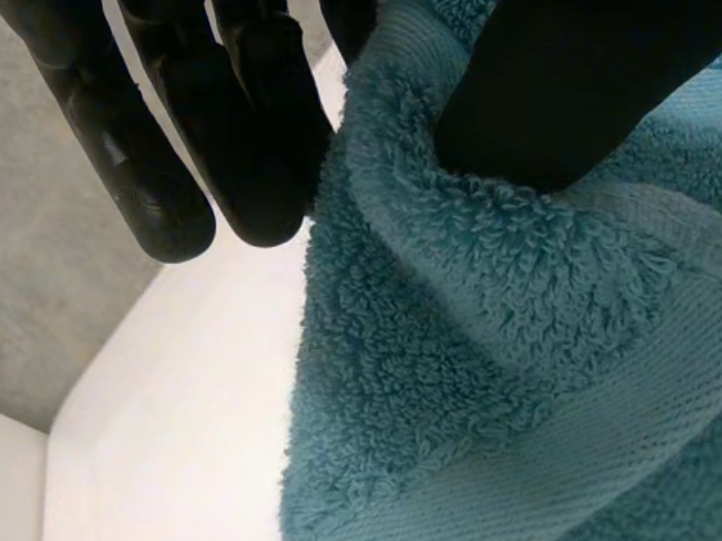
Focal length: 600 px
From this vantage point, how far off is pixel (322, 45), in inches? 23.8
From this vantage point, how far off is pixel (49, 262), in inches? 21.6
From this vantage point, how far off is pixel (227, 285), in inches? 17.6
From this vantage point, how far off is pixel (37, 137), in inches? 20.3
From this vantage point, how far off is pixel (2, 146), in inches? 19.9
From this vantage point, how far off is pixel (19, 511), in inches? 17.8
